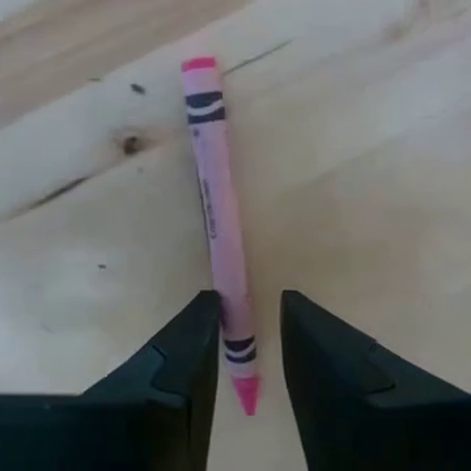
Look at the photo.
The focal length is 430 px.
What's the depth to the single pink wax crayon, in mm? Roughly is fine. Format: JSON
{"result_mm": 102}
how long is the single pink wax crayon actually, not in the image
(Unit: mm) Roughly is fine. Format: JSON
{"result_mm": 94}
